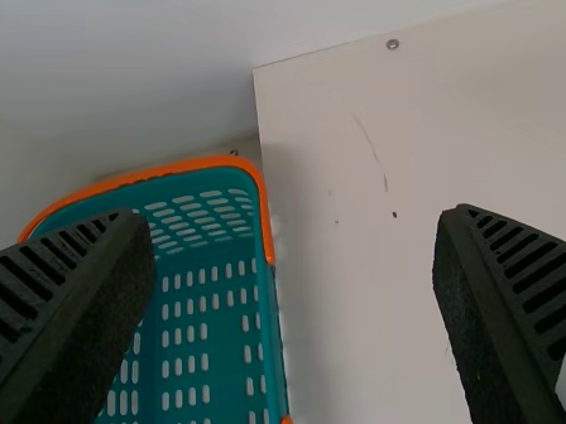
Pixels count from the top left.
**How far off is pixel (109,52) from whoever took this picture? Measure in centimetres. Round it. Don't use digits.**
Fifty-five centimetres.

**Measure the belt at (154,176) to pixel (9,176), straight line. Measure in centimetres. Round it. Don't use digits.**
Not found.

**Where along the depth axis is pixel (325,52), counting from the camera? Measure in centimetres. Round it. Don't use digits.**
Fifty-eight centimetres.

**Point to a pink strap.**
Pink strap not found.

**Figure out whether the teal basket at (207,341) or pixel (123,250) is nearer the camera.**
Pixel (123,250).

